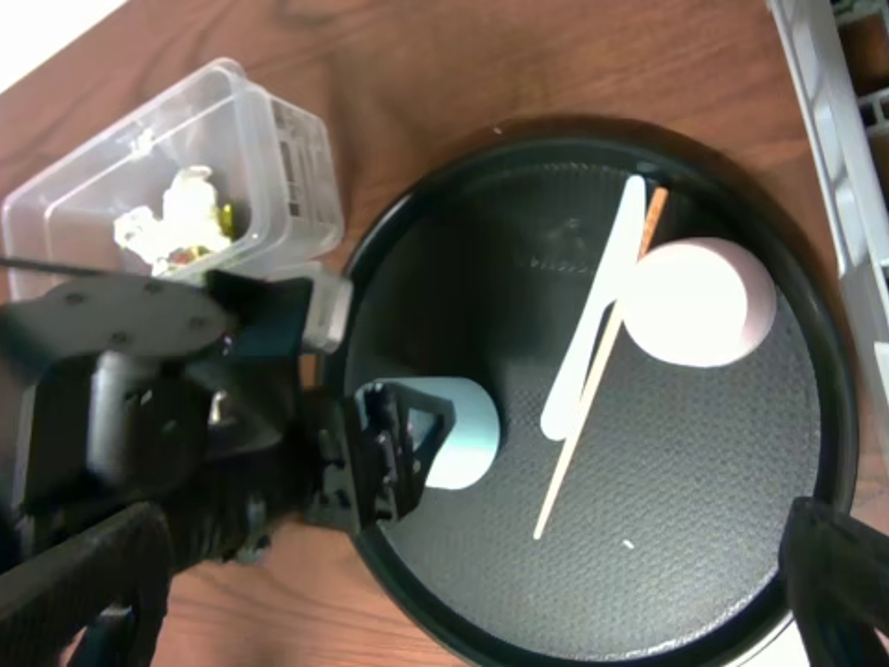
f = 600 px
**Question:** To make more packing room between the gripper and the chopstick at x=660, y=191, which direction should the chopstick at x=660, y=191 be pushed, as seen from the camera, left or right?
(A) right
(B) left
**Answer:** (A) right

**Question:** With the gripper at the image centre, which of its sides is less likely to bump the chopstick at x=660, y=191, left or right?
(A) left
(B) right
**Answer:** (A) left

